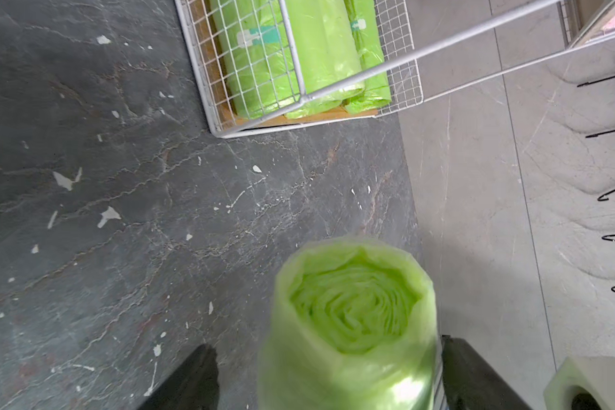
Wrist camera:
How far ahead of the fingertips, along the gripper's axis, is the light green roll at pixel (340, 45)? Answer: around 24.8 centimetres
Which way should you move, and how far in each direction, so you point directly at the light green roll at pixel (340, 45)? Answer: 0.8 centimetres right, then 6.5 centimetres up
